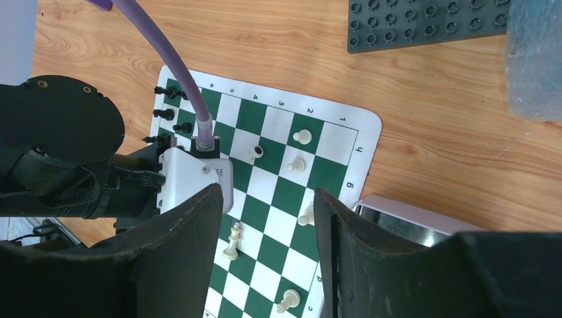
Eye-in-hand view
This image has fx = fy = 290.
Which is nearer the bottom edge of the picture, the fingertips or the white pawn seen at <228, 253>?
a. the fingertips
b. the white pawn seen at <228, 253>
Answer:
b
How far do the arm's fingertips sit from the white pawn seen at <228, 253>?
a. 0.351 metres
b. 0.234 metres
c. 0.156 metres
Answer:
b
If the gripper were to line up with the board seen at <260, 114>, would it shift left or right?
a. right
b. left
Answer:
b
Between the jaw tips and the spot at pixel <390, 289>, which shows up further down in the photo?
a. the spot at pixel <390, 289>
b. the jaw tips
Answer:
a
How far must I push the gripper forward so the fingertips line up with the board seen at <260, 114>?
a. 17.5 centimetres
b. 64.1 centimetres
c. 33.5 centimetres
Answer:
a
